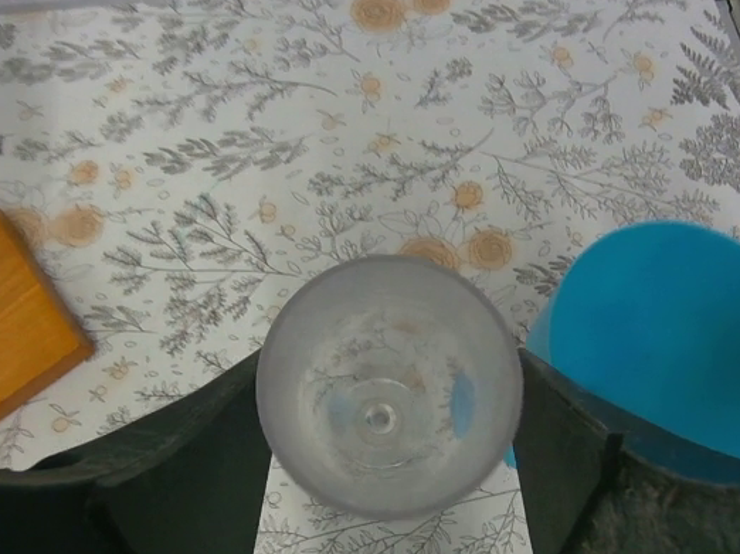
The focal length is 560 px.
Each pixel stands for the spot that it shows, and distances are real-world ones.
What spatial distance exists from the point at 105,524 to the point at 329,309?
0.07 metres

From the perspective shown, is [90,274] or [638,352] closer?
[638,352]

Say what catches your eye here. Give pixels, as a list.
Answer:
- clear frosted wine glass (390,387)
- blue glass (688,359)

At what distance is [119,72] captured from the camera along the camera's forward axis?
1.312 feet

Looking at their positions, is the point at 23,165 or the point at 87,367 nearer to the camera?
the point at 87,367

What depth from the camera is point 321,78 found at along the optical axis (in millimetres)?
394

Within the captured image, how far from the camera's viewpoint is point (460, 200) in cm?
35.8

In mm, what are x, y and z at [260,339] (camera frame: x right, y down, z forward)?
(-65, 37, 331)

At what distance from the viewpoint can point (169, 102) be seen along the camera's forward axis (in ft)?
1.28

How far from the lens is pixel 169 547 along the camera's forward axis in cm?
8.0

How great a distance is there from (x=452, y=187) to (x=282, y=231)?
11.3 centimetres

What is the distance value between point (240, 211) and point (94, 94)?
142 millimetres

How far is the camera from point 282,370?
0.12 meters

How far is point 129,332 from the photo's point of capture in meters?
0.34

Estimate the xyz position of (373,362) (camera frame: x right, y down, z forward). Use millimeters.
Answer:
(1, 20, 131)

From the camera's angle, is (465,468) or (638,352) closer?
(465,468)

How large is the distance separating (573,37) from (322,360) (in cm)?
37.2

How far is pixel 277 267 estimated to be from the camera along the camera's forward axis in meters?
0.35
